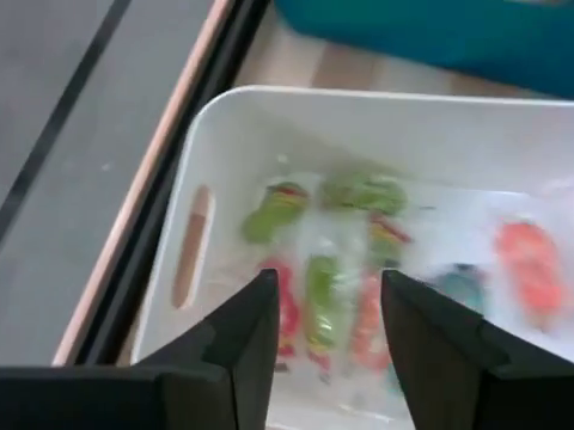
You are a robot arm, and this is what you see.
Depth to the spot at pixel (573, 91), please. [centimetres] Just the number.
20.7
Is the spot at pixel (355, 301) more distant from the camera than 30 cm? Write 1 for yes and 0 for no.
0
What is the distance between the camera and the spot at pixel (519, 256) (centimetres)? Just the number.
19.1
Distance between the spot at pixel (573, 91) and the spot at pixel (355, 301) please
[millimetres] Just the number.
167
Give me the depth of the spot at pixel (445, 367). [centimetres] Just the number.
6.9
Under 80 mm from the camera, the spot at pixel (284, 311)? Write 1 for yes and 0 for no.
0
